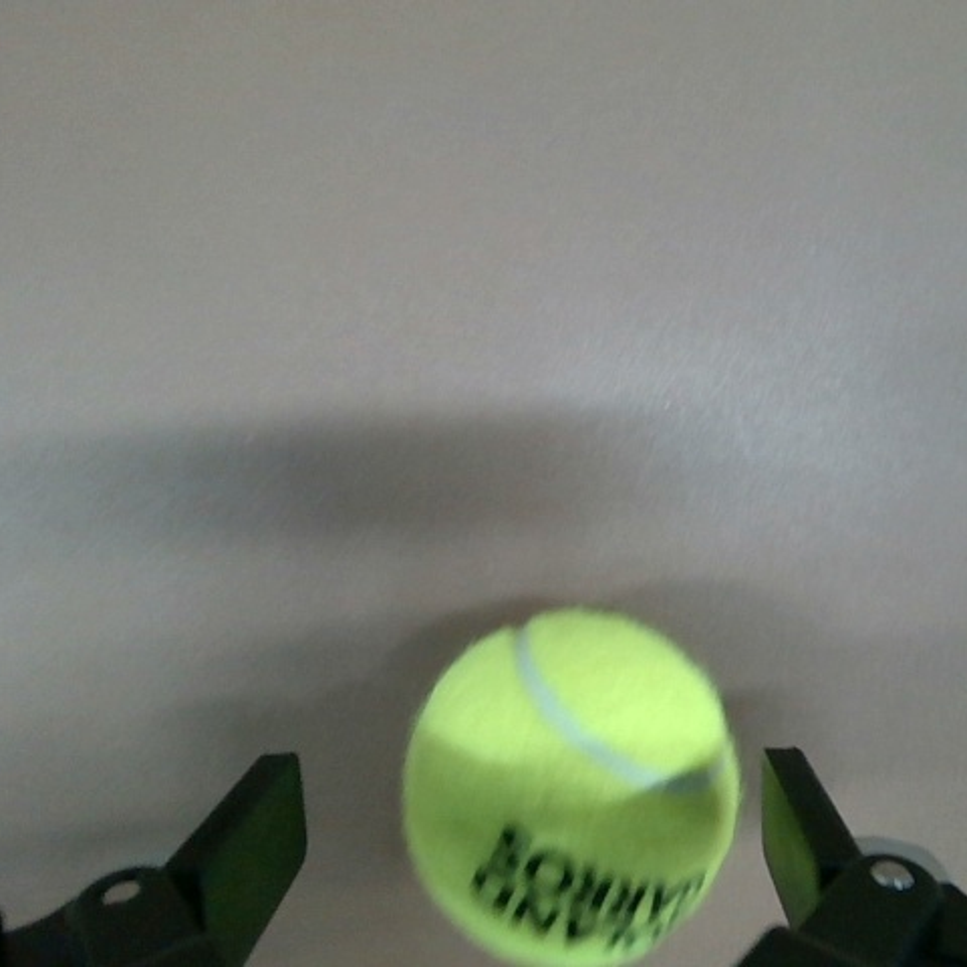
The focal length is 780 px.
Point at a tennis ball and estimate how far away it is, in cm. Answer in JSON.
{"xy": [573, 784], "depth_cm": 14.2}
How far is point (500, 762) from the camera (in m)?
0.143
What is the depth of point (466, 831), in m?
0.142
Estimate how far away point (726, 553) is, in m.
0.193
